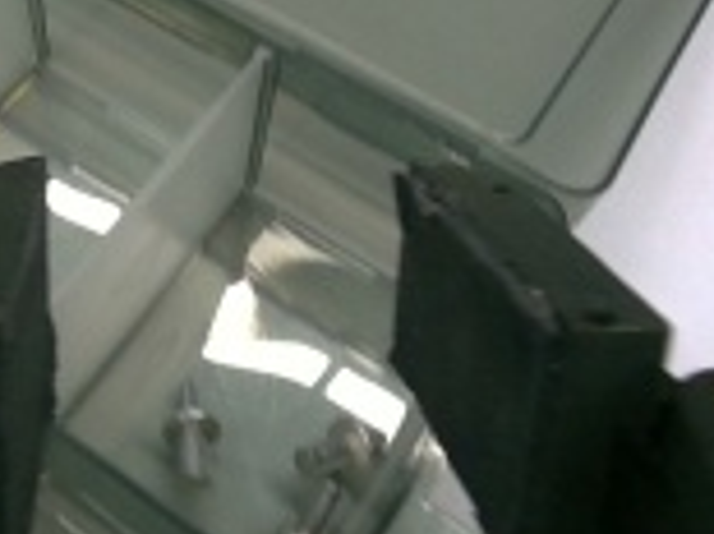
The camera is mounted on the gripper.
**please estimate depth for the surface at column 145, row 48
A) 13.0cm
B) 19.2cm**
B

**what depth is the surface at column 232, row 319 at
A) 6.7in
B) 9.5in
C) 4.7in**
A

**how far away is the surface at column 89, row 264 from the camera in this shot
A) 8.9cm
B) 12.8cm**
B

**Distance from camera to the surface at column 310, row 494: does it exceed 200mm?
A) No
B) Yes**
A

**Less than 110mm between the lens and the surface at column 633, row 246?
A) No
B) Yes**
A

